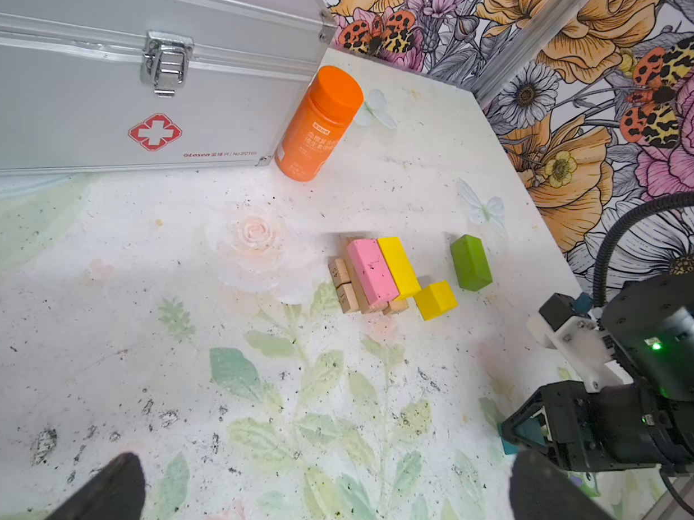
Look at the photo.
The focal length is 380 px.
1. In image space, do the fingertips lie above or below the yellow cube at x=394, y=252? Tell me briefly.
The fingertips appear below the yellow cube at x=394, y=252 in the picture.
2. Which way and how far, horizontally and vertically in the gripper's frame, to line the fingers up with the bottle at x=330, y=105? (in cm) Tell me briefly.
Move 0.4 centimeters right and 5.0 centimeters up.
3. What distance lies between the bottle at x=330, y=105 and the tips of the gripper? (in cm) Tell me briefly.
The bottle at x=330, y=105 sits 32.0 centimeters from the gripper's fingertips.
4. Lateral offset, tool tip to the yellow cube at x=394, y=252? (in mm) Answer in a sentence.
The TCP must translate sideways to align with the yellow cube at x=394, y=252, by 70 millimeters right.
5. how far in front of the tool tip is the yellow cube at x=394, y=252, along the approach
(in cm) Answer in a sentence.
In the pointing direction, the distance still to close between the jaws and the yellow cube at x=394, y=252 is 28.9 centimeters.
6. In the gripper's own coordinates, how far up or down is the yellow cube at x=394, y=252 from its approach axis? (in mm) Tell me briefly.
Move 80 millimeters down.
